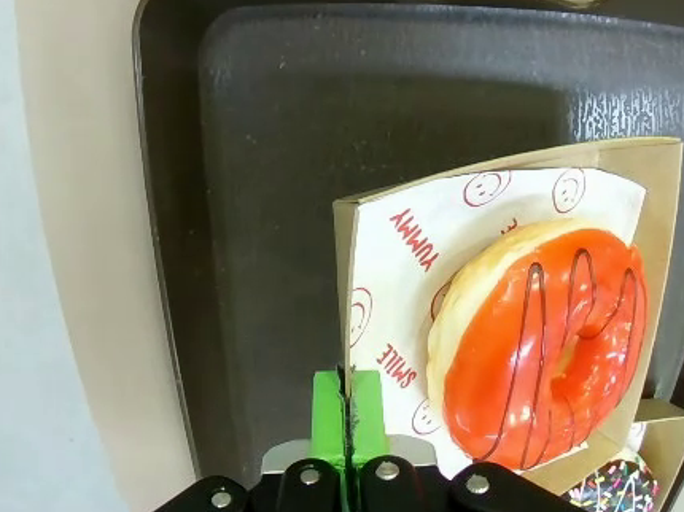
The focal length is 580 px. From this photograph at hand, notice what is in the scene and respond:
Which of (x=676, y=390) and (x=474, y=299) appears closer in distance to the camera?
(x=474, y=299)

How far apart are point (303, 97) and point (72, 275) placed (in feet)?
0.486

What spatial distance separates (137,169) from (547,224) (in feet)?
0.589

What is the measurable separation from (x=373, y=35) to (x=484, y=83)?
0.050 metres

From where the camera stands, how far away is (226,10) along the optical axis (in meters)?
0.214

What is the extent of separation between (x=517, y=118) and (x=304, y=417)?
0.184 metres

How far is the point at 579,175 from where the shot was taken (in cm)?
15.3

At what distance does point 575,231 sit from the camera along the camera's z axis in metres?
0.153

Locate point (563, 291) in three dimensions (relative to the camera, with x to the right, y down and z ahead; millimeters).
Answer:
(62, 10, 154)

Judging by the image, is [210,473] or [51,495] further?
[51,495]

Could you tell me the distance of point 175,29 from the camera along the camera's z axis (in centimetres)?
20.7

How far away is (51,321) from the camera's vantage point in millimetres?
1280

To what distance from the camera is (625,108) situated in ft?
0.743

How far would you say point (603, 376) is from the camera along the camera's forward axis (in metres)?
0.172

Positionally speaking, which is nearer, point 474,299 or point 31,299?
point 474,299

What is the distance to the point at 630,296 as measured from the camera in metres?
0.167

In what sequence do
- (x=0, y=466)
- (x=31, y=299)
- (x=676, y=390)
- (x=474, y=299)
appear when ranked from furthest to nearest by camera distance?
(x=0, y=466) > (x=31, y=299) > (x=676, y=390) > (x=474, y=299)

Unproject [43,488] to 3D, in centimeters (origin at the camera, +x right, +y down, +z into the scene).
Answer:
(-96.4, 76.6, 159.6)

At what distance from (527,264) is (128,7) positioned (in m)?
0.190

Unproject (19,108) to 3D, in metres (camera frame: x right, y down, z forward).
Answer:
(-0.695, -0.309, 1.079)

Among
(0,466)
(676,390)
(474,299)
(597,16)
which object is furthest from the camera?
(0,466)

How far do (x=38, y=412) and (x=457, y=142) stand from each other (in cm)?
158.9

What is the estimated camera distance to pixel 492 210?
147mm
